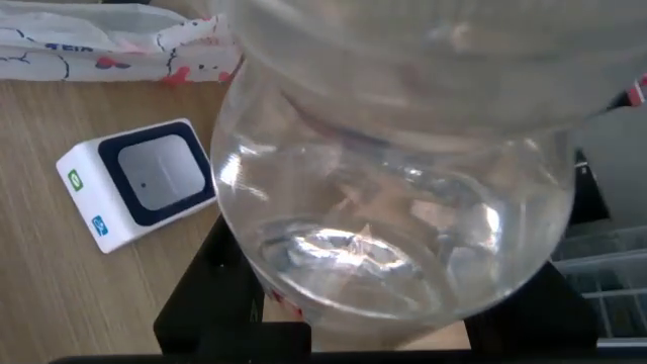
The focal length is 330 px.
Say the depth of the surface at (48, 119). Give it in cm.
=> 30.4
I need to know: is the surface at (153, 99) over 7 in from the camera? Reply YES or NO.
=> YES
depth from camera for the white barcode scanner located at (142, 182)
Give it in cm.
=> 30.4
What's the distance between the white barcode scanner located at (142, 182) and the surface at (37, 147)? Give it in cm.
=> 9.3
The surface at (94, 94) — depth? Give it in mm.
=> 338
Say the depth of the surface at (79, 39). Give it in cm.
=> 28.8
